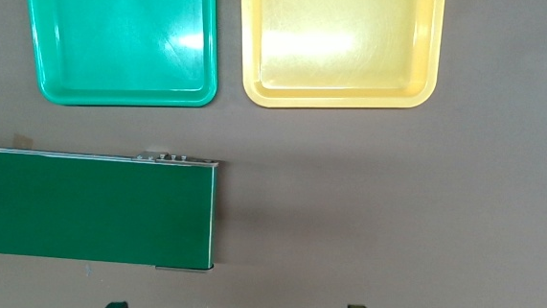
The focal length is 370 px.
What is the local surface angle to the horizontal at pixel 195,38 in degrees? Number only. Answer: 2
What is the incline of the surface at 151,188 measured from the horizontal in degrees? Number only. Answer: 2
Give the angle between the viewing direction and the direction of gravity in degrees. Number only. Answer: 9
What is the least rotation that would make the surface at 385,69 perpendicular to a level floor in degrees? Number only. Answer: 88
